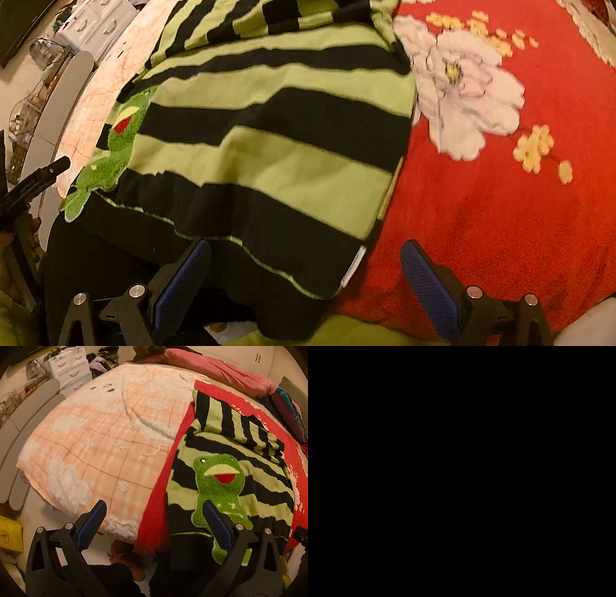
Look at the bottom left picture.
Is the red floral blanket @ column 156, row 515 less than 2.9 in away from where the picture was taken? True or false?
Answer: false
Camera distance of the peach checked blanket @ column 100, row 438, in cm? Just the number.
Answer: 24.2
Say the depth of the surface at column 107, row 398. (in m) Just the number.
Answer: 0.340
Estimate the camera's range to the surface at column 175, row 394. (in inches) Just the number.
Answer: 14.3
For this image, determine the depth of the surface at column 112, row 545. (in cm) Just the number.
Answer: 46.9
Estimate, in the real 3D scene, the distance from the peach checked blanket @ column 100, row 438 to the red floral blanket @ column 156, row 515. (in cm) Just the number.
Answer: 19.9
